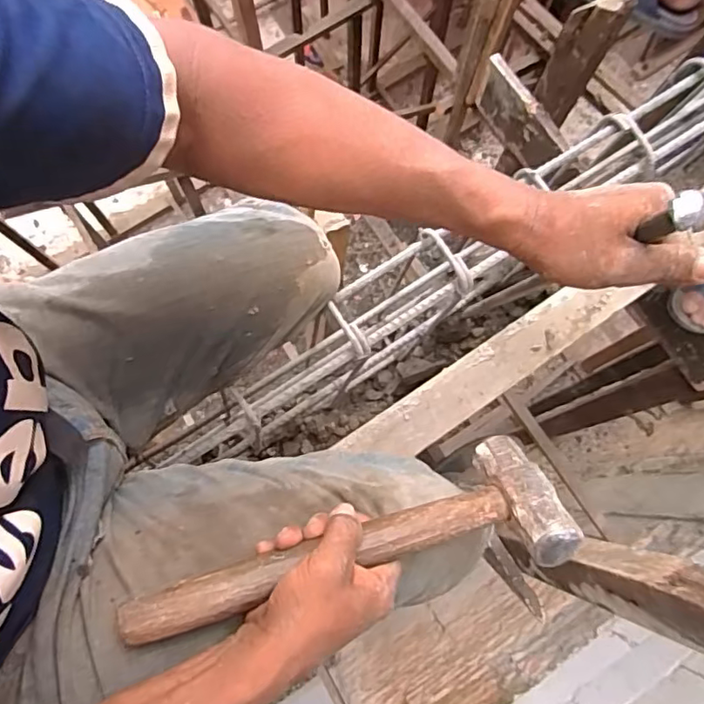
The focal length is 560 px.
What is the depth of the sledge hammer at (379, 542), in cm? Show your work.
Edges: (116, 616), (581, 527)
Real span across the view ≈ 33.2 cm
Apparent span = sqrt((581 - 116)^2 + (616 - 527)^2) = 473 px
Distance from the camera = focal length * real span / apparent span = 560 * 33.2 / 473 = 39.3 cm
